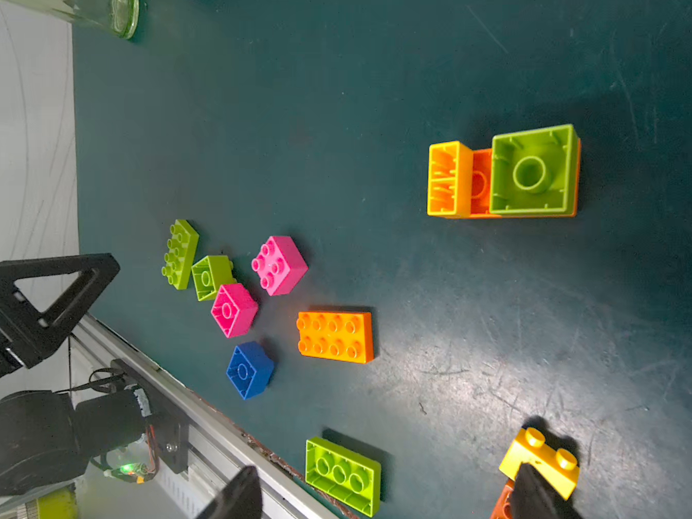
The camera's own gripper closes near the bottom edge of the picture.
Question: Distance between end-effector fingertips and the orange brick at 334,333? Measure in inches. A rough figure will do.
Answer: I estimate 6 in.

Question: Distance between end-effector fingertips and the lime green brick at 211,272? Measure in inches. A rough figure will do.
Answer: I estimate 11 in.

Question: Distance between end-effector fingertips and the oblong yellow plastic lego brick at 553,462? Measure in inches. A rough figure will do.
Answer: I estimate 5 in.

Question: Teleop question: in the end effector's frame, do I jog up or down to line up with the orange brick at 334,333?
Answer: The gripper should go down.

